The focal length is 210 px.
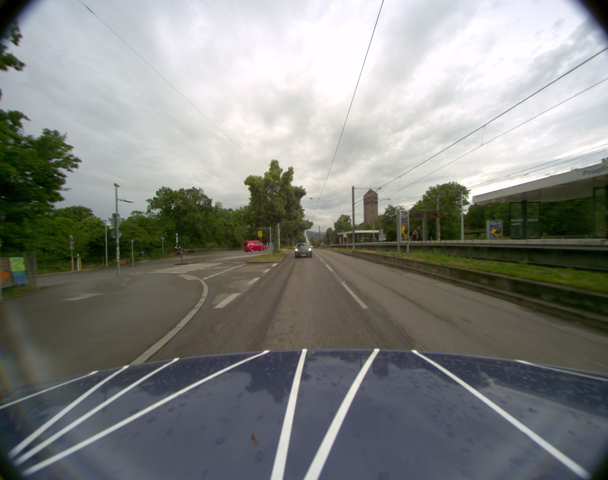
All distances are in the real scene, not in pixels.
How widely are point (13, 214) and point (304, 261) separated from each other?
570 inches

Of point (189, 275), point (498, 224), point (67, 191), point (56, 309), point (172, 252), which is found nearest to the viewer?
point (56, 309)

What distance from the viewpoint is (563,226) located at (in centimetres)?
4201

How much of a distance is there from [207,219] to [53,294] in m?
41.2

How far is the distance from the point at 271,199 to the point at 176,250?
992 inches

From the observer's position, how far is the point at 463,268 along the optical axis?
7.29 metres

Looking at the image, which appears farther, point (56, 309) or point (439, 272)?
point (439, 272)

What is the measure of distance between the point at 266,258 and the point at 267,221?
7446 mm

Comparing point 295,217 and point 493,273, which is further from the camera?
point 295,217

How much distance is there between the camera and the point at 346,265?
13657 mm

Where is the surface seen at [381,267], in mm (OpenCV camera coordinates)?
(4357, 1429, 12178)

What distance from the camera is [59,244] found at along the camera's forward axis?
2789 cm

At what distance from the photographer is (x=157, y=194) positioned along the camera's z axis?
42.8 meters

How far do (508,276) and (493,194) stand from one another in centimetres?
851

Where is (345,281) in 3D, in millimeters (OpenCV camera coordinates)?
(1595, 1540, 8407)

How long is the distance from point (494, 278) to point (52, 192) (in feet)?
53.9

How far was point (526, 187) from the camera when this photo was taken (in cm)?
995

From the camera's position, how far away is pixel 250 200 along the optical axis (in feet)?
79.3

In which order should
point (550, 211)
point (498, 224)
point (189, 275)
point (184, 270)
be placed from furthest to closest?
point (550, 211) > point (498, 224) > point (184, 270) > point (189, 275)

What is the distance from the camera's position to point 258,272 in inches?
475

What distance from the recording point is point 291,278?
9.69 metres

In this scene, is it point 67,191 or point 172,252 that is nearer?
point 67,191

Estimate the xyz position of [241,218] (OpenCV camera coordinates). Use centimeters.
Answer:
(-719, -276, 2423)
